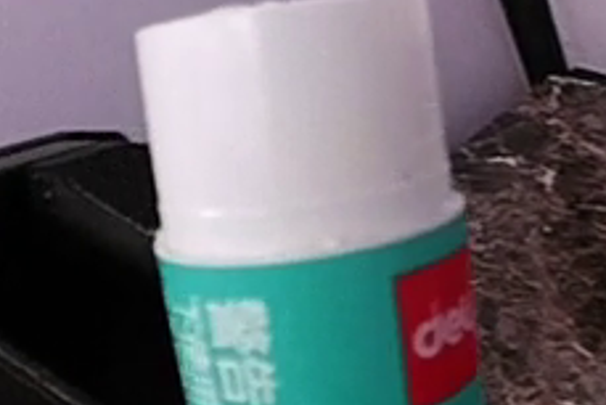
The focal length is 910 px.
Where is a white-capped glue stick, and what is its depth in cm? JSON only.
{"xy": [316, 263], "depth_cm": 6.0}
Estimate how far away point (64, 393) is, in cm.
7.2
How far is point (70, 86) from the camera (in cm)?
57.9
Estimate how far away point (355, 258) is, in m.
0.061
